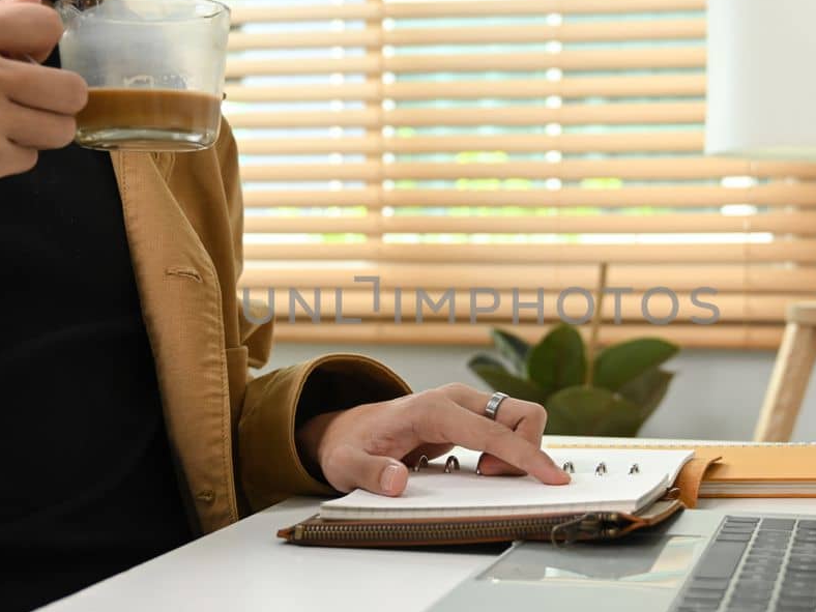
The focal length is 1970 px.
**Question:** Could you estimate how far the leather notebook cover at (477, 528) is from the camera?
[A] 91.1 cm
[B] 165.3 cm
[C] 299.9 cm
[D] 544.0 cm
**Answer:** A

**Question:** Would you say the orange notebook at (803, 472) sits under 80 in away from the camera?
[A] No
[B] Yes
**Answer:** B

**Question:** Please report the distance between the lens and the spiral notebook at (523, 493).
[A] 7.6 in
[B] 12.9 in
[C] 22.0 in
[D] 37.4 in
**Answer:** D

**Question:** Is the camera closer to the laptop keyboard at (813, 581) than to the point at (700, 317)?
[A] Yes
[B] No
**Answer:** A

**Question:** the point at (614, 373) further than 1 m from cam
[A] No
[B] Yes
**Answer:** B

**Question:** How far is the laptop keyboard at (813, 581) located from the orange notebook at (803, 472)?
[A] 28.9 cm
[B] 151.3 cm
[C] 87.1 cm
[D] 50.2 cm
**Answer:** A

